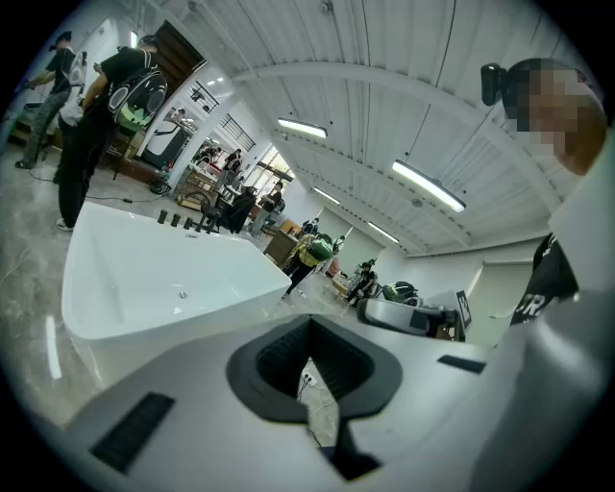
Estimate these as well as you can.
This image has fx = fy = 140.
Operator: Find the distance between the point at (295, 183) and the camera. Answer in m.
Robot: 4.935 metres.
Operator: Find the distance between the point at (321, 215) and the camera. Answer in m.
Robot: 4.799 metres.
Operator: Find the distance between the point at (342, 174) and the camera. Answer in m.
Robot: 3.594 metres.
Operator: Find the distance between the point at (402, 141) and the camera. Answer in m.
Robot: 1.543 metres.
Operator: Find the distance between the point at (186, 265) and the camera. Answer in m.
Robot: 0.905 metres.
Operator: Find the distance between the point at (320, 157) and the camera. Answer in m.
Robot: 3.452 metres.
